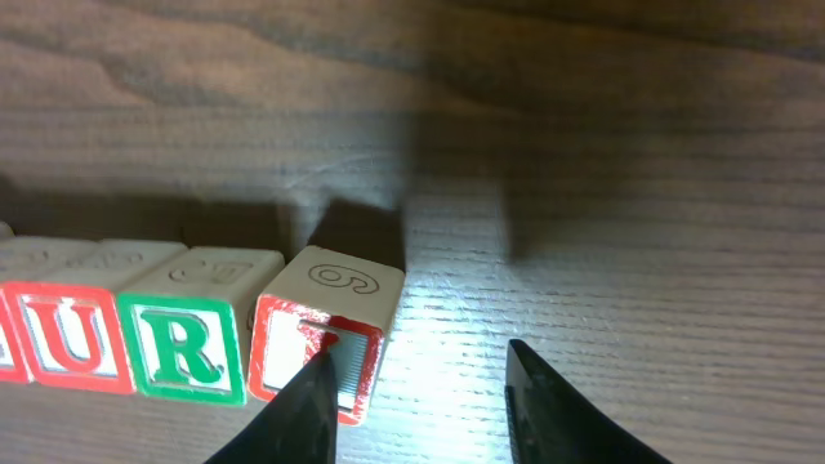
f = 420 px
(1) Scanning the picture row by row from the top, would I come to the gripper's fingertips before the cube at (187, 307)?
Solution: No.
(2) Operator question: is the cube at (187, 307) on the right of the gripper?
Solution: no
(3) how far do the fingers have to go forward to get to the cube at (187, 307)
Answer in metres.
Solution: 0.008 m more.
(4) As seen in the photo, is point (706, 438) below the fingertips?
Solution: Yes.
